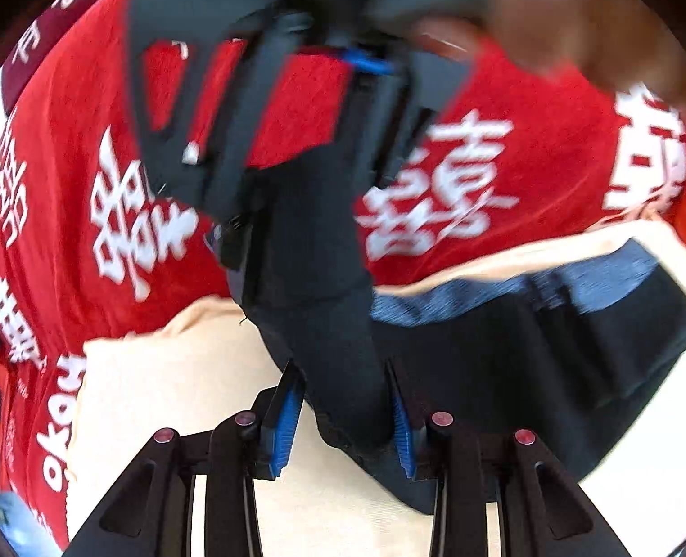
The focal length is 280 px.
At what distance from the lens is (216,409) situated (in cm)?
24.5

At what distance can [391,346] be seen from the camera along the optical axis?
26.8 cm

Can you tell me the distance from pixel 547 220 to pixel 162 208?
46.8 centimetres

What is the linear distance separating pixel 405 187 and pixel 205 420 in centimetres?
31.8

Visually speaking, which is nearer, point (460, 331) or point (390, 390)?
point (390, 390)

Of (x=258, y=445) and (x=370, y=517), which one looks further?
(x=370, y=517)

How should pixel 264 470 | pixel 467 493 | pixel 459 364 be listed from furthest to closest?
pixel 459 364, pixel 264 470, pixel 467 493

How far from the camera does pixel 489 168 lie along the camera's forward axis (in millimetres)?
248

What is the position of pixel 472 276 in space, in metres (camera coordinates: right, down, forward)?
(0.149, -0.004, 0.295)

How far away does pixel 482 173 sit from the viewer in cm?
25.2

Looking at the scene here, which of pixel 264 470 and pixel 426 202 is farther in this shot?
pixel 426 202

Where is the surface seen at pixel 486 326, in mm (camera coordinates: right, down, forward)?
(144, 48, 250)

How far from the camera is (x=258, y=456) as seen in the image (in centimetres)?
6.9

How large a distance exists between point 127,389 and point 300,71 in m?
0.433

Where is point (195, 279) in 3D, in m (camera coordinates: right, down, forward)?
(-0.188, -0.001, 0.319)

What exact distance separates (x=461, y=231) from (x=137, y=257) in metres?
0.401

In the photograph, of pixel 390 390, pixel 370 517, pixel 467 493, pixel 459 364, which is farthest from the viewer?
pixel 459 364

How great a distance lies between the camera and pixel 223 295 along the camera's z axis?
337mm

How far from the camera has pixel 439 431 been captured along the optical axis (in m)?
0.070

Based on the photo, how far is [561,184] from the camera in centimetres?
25.0

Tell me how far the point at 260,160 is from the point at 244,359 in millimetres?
210

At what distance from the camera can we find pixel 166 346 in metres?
0.310

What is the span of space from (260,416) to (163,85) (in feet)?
0.954
